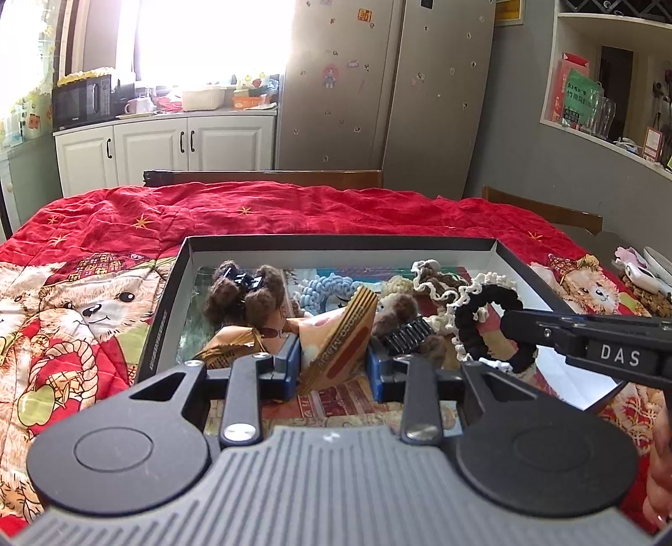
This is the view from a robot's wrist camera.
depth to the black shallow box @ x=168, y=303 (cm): 19
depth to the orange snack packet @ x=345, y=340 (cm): 13
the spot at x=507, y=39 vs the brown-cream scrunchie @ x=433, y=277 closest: brown-cream scrunchie @ x=433, y=277
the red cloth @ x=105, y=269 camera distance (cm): 25
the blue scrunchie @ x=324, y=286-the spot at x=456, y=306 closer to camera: spot at x=456, y=306
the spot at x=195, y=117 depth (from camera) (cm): 135
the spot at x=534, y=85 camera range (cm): 95
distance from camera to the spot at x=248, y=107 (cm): 148
